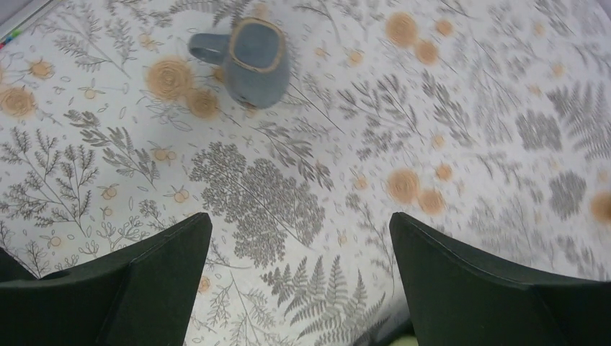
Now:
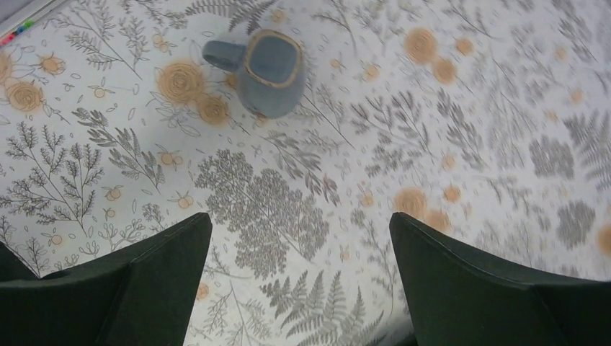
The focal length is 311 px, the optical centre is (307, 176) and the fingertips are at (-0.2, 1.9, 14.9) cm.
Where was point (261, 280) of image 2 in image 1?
[261, 269]
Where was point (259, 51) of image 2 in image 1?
[242, 38]
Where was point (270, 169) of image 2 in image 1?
[263, 158]
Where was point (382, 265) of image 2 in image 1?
[381, 247]
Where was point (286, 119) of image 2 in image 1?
[275, 108]
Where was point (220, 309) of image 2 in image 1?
[223, 301]
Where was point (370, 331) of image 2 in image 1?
[373, 314]
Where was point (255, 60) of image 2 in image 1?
[239, 47]
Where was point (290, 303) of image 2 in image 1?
[291, 291]
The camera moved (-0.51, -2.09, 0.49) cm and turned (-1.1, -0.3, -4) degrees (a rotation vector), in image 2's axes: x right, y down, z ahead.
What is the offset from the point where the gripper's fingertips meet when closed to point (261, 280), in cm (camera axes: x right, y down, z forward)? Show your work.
Match in image 1: (261, 269)
Lens distortion: small
Corrected for the turn = (261, 269) rotated by (1.1, 0.3, 4) degrees = (257, 259)
Disparity in y = 259 - 280 = -21 px
Pixels from centre = 259 - 176 = 83 px
Depth = (focal length * move down - pixels from centre * move ahead) / disparity = (311 * (-2.09) - 83 * 0.49) / (-21) = (-649.99 - 40.67) / (-21) = -690.66 / (-21) = 32.9 cm
Right of the camera = (x - centre x) * depth / focal length = (261 - 307) * 32.9 / 311 = -4.9 cm
Down from the camera = (y - centre y) * depth / focal length = (280 - 176) * 32.9 / 311 = 11.0 cm
From the fingertips = (right, down, depth) - fingertips = (-4.9, 11.0, 32.9) - (-0.2, 1.9, 14.9) = (-4.7, 9.1, 18.0) cm
Would the fingertips close on that exact spot? no
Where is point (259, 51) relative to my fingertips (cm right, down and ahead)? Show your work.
Match in image 1: (242, 38)
Lens distortion: small
Corrected for the turn = (242, 38) rotated by (1.1, 0.3, 4) degrees = (253, 27)
Disparity in y = 27 - 51 = -24 px
Pixels from centre = 27 - 176 = -149 px
Depth = (focal length * move down - pixels from centre * move ahead) / disparity = (311 * (-2.09) - (-149) * 0.49) / (-24) = (-649.99 - (-73.01)) / (-24) = -576.98 / (-24) = 24.0 cm
Right of the camera = (x - centre x) * depth / focal length = (259 - 307) * 24.0 / 311 = -3.7 cm
Down from the camera = (y - centre y) * depth / focal length = (51 - 176) * 24.0 / 311 = -9.6 cm
From the fingertips = (right, down, depth) - fingertips = (-3.7, -9.6, 24.0) - (-0.2, 1.9, 14.9) = (-3.5, -11.5, 9.1) cm
Would the fingertips close on that exact spot? no
